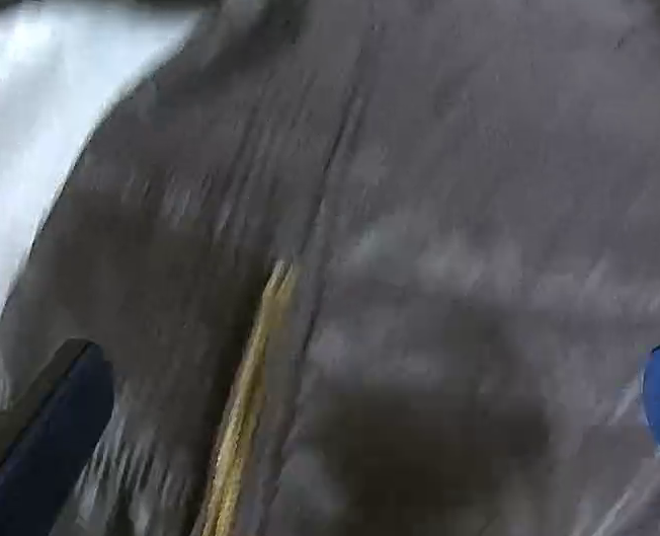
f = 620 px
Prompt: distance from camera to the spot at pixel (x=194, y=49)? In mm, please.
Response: 231

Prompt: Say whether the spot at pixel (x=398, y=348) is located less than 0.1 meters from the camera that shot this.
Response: nope

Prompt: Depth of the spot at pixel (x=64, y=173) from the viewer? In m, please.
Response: 0.215

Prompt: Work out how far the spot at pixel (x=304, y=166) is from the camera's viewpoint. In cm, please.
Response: 20.4

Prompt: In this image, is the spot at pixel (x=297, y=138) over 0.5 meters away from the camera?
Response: nope

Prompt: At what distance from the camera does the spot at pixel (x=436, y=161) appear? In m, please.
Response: 0.208

